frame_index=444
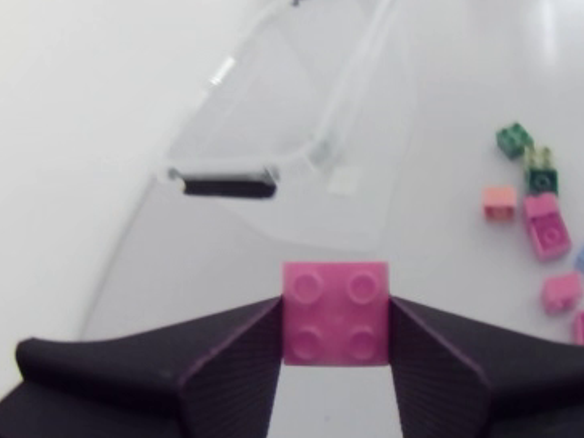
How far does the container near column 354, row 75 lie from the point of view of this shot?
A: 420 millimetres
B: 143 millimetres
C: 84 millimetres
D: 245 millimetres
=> D
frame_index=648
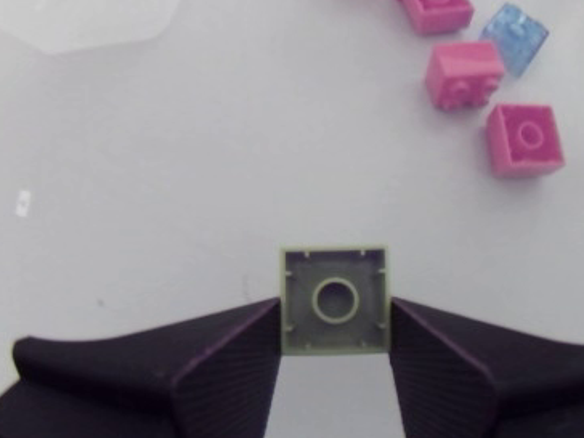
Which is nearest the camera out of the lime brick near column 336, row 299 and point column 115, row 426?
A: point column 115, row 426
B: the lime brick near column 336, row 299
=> A
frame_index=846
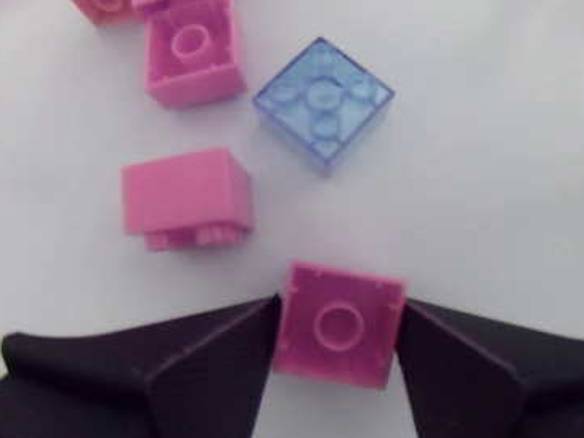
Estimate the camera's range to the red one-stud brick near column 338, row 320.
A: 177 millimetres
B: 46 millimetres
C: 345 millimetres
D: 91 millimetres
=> D
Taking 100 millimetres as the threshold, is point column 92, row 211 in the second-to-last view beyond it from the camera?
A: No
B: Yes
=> B
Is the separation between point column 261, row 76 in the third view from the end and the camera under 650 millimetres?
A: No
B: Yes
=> B
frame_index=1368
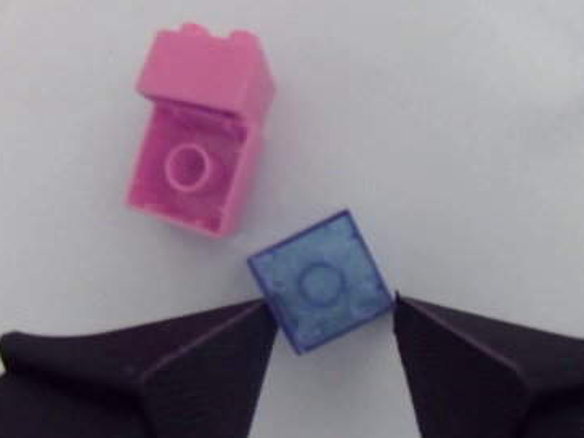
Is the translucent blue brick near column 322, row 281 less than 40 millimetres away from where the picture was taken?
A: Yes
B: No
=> B
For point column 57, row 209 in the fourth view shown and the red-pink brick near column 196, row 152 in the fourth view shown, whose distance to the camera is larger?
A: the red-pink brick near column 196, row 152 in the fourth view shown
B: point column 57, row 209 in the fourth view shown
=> B
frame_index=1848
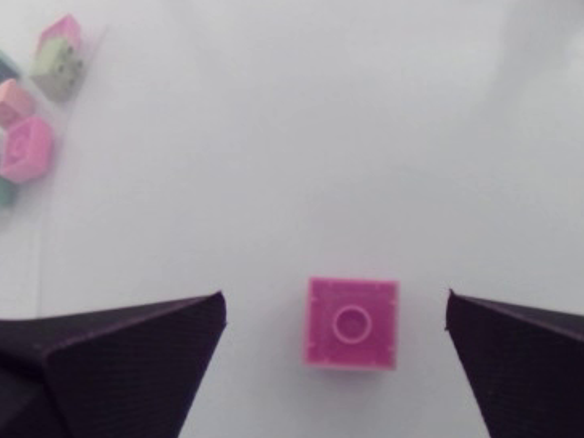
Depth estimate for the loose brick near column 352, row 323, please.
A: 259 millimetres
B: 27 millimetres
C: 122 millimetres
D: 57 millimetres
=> C
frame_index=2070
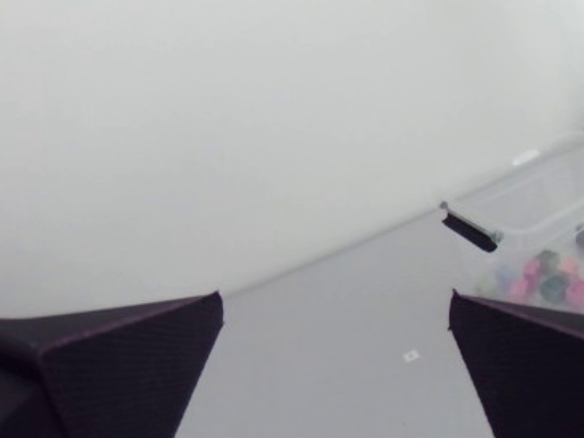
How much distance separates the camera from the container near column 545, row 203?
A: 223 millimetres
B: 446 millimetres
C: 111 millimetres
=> B
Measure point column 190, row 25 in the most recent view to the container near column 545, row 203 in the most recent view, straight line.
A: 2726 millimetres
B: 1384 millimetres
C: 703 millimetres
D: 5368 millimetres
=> C
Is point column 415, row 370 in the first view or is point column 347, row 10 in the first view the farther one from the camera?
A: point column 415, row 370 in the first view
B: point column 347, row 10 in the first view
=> B
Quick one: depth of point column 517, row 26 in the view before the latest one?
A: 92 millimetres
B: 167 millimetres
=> B
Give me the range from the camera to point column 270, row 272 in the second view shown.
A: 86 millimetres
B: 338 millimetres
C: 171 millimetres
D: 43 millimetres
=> C
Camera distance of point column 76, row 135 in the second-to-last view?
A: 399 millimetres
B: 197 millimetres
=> B
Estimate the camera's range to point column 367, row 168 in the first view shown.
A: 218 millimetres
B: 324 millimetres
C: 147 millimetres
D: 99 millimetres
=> B
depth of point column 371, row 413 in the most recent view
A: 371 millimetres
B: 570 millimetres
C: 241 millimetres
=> A
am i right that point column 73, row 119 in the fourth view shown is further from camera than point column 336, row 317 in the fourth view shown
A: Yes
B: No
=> A
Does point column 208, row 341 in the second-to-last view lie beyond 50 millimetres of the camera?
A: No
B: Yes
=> B
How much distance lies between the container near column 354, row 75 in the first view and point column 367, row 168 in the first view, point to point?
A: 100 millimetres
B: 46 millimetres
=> A
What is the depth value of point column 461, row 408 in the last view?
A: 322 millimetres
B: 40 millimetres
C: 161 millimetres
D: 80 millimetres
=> A
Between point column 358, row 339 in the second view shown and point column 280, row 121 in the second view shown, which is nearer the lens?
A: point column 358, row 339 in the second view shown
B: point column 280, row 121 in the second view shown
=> A
